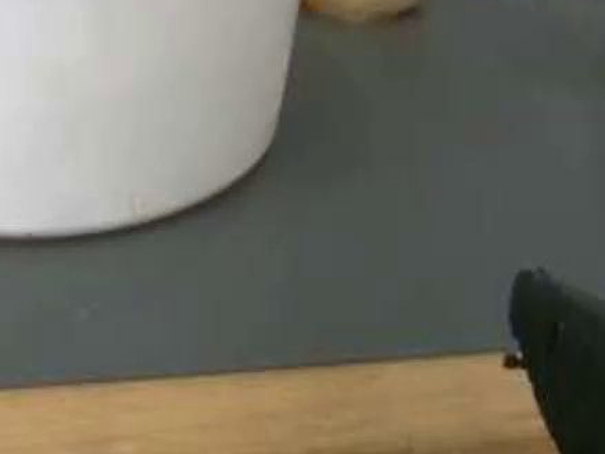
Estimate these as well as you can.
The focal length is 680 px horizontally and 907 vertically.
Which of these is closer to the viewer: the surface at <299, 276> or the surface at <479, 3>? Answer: surface at <299, 276>
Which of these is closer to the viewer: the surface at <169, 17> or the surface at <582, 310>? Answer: surface at <582, 310>
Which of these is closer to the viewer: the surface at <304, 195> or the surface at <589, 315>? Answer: surface at <589, 315>
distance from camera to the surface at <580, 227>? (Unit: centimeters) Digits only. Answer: 26.3
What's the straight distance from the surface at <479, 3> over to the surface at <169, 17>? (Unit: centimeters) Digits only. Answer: 34.2
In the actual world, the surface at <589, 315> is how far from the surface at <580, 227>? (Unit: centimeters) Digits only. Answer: 16.2
